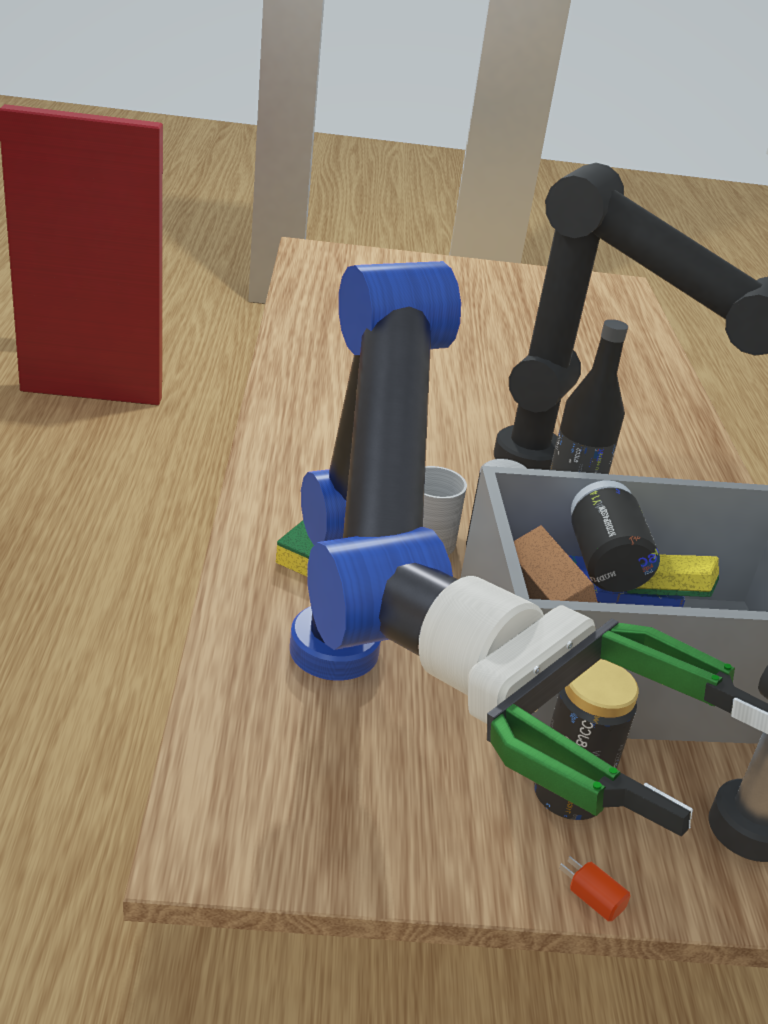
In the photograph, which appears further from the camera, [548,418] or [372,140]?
[372,140]

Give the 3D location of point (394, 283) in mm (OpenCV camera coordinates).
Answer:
(9, -190, 905)

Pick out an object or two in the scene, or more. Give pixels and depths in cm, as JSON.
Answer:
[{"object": "charger", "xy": [597, 889], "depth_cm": 96.2}, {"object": "sponge", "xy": [683, 576], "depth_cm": 118.7}]

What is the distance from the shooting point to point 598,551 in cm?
115.0

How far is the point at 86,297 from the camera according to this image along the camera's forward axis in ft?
8.947

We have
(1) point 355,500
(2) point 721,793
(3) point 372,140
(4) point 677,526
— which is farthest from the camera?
(3) point 372,140

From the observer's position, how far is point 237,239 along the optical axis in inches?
157.03

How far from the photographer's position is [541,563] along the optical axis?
115.1cm

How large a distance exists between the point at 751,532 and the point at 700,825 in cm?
40.5

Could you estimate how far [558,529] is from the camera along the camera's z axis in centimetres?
130.6

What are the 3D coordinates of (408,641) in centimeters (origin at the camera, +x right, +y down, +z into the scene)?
(1.7, 8.7, 73.6)

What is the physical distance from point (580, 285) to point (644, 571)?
18.19 inches

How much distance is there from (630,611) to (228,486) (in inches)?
24.67

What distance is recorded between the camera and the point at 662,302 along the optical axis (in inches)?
155.58

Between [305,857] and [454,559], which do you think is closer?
[305,857]

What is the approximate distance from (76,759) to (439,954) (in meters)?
0.692

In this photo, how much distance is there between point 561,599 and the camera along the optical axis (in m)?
1.113

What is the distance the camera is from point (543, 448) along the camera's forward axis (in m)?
1.589
